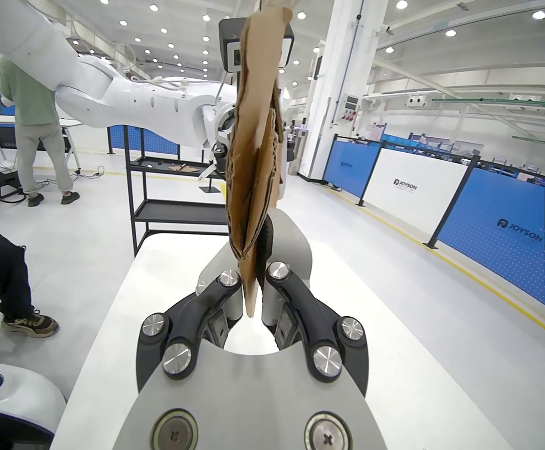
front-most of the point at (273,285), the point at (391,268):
point at (273,285)
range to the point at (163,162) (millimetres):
1258
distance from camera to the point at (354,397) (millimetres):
53
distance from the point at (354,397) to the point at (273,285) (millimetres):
45
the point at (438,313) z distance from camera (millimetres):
1414
